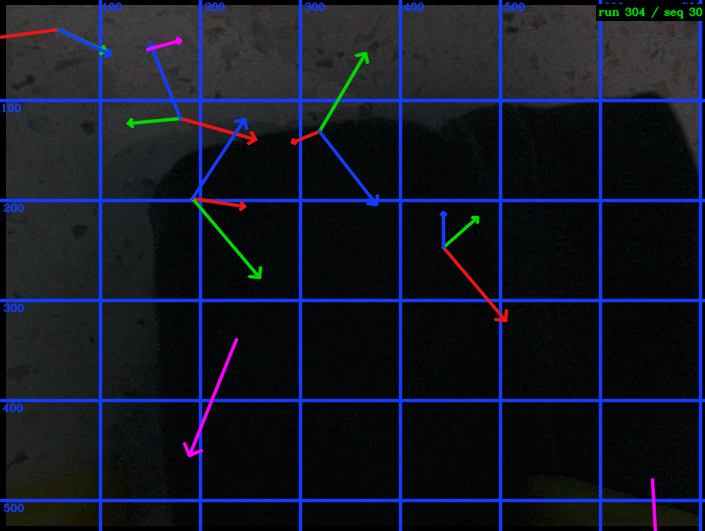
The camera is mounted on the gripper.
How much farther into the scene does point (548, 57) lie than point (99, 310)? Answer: ~0.027 m
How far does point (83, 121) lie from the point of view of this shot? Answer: ~0.083 m
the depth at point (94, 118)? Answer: ~0.083 m
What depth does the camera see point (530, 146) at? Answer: ~0.101 m
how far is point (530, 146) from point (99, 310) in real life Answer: ~0.064 m
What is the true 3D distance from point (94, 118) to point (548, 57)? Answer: ~0.072 m
